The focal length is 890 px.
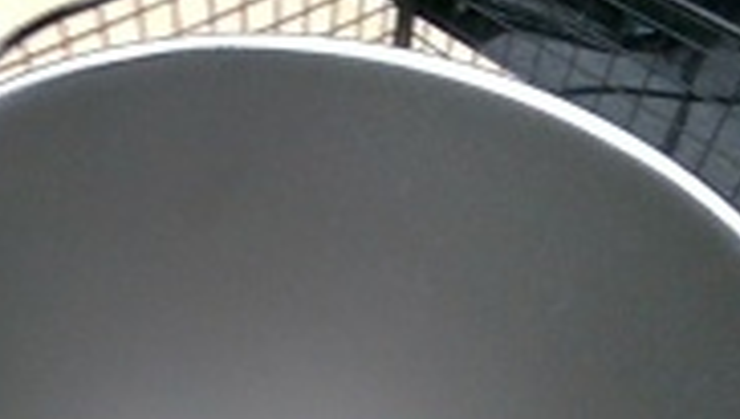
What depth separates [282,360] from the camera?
0.12 m

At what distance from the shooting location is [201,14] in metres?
0.55

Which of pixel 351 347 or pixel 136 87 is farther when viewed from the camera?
pixel 351 347

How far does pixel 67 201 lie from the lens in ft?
0.30

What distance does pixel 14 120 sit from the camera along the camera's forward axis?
0.277 ft

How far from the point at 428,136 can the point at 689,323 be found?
0.107 feet

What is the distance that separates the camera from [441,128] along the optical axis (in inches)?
3.99

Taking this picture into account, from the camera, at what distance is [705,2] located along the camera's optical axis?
1738mm

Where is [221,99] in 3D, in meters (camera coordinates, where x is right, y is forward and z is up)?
(-0.017, 0.098, 0.012)

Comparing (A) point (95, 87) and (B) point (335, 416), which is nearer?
(A) point (95, 87)

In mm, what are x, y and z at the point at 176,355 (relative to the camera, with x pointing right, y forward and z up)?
(-25, 113, -19)

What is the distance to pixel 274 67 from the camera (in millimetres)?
99

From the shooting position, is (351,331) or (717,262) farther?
(351,331)

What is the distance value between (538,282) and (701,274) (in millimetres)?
18

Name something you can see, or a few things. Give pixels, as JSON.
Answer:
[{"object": "basket", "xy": [644, 58]}]

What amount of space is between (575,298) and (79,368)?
0.06 meters

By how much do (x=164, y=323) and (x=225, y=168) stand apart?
23mm

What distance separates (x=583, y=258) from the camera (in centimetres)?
9.8
